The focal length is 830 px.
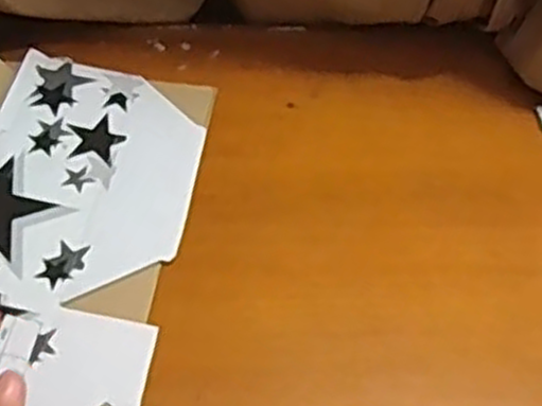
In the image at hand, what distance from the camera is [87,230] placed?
2.372ft

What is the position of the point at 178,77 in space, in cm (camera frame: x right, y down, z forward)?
(-9.8, -13.1, 85.4)

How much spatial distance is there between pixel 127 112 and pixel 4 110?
0.120m

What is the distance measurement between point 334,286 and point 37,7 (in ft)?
1.360

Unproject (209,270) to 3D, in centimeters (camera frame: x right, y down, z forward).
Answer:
(-5.5, 5.7, 71.4)

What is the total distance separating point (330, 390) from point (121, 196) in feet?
0.814

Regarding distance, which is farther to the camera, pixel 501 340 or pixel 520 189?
pixel 520 189

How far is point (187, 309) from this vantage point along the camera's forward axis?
27.20 inches

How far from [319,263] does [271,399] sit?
0.428ft

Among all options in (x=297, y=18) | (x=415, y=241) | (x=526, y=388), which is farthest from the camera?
(x=297, y=18)

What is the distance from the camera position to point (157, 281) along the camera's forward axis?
0.701 m

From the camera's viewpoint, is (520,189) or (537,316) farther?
(520,189)

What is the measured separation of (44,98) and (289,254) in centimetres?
29.0

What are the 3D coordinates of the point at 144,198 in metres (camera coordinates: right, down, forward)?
(-0.117, -0.004, 0.749)

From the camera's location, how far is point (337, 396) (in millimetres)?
666

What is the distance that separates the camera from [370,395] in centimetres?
66.8

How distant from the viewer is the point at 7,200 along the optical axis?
2.387 feet

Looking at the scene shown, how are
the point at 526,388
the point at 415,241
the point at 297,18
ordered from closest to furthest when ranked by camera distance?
the point at 526,388 < the point at 415,241 < the point at 297,18

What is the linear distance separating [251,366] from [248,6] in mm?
439

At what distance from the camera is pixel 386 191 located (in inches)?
30.84

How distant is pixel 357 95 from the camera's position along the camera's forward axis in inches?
34.19

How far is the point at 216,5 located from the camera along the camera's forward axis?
0.942 meters
